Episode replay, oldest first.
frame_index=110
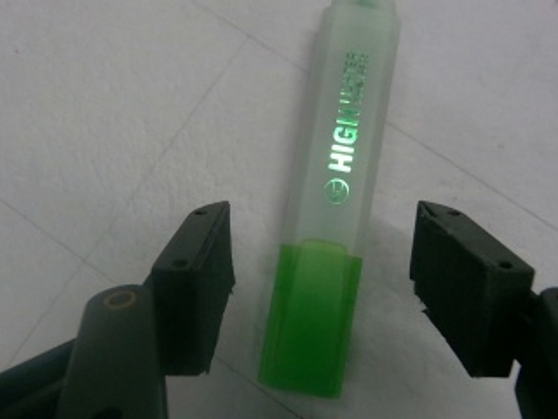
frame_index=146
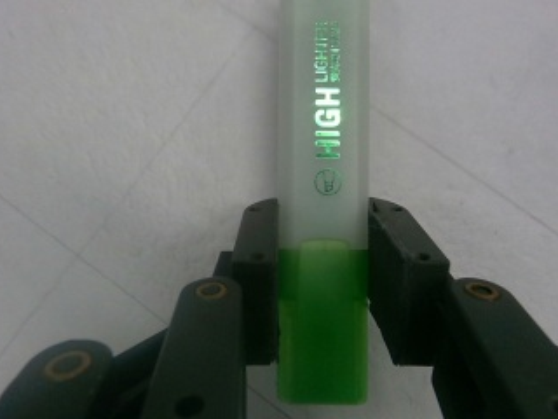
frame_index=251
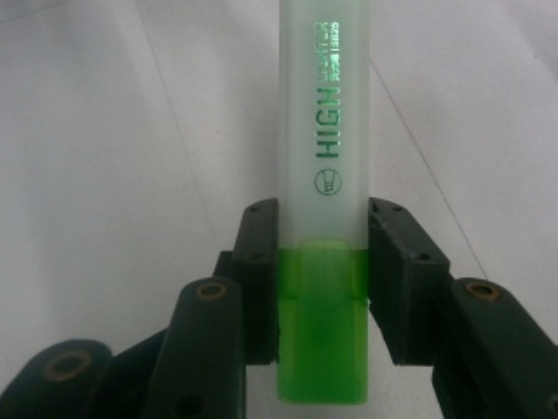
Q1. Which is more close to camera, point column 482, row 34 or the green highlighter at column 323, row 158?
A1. green highlighter at column 323, row 158

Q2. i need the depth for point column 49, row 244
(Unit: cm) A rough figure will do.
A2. 16

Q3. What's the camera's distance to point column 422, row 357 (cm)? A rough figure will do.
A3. 7

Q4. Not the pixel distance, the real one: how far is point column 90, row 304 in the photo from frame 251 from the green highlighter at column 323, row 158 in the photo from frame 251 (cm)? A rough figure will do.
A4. 12

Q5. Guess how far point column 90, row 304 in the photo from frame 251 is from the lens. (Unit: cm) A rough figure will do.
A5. 15

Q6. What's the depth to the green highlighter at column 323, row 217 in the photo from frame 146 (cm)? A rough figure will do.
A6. 9

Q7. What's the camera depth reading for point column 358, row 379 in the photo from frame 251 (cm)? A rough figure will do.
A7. 8

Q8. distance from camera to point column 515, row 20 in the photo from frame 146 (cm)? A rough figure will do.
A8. 13

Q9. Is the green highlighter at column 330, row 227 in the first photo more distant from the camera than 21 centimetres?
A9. No.

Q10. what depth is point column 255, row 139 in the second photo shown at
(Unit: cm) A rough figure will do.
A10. 12

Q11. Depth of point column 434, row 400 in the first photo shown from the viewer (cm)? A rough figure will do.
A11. 12

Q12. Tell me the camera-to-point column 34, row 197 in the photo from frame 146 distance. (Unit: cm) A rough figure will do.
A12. 12

